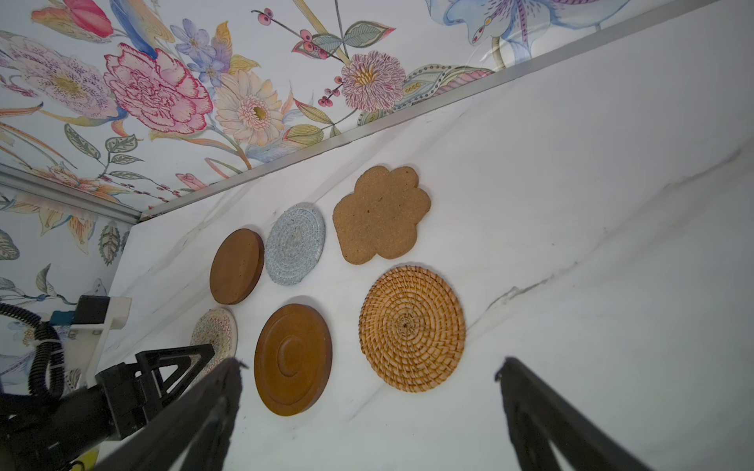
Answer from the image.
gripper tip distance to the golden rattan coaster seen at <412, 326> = 7 in.
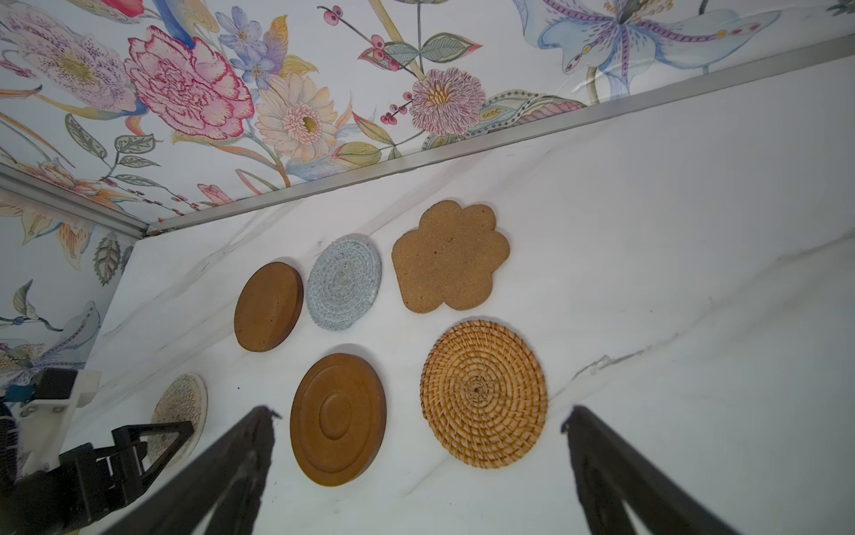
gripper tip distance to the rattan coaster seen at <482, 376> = 7 in.
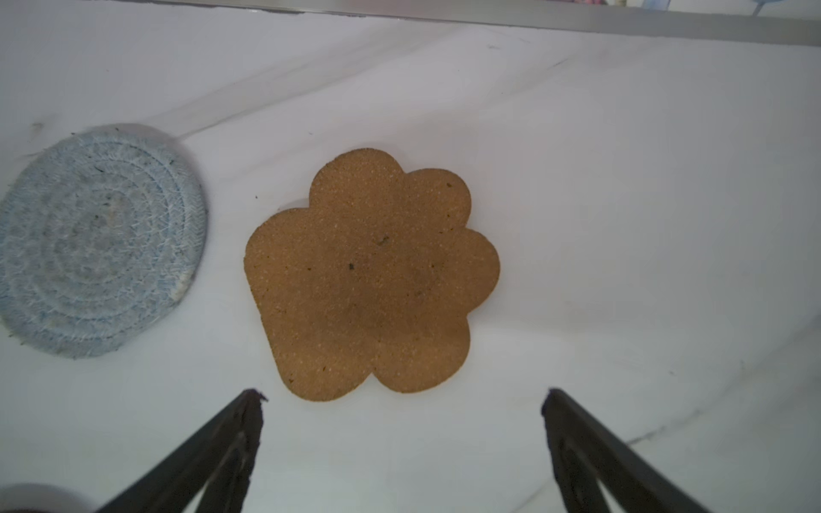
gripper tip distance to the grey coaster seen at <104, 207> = 7 in.
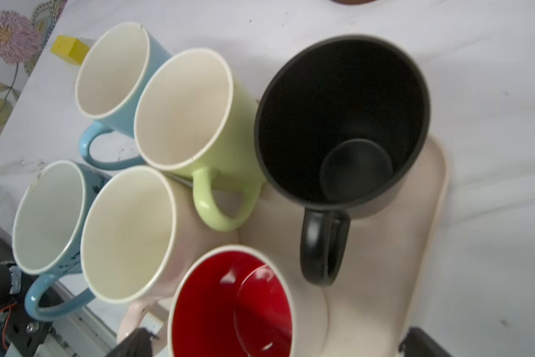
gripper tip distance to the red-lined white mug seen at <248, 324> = 6 in.
